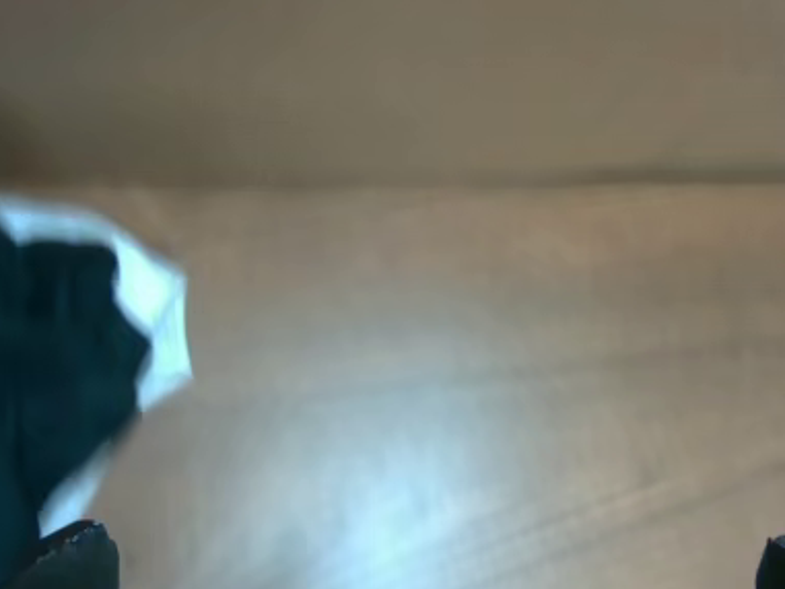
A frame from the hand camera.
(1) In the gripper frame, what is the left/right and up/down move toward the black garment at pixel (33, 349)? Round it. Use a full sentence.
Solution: Aligning the claw with the black garment at pixel (33, 349) in gripper coordinates takes 19 cm left and 7 cm down.
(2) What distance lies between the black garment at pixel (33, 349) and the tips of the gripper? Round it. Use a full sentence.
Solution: From the fingertips, the distance to the black garment at pixel (33, 349) comes to 28 cm.
